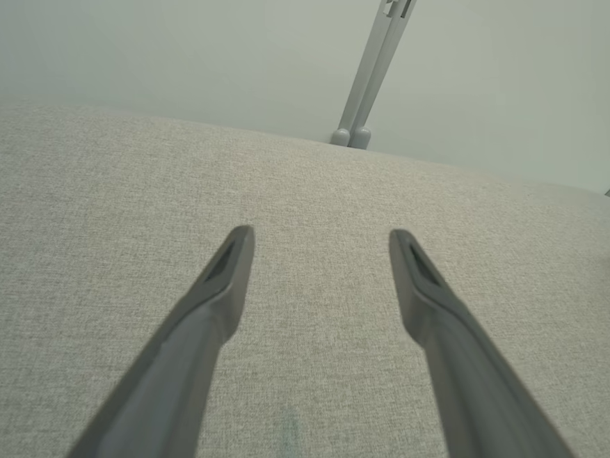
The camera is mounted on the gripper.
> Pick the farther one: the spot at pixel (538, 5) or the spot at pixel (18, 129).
The spot at pixel (538, 5)
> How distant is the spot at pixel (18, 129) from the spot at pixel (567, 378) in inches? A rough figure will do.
18 inches
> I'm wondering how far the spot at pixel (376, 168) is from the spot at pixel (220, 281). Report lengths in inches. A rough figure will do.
12 inches
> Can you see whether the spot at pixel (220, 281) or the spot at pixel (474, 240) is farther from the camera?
The spot at pixel (474, 240)
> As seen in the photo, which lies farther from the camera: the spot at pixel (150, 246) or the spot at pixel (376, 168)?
The spot at pixel (376, 168)
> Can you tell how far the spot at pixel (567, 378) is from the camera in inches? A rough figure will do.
9 inches
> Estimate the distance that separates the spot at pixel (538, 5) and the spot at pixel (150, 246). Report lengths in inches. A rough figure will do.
30 inches
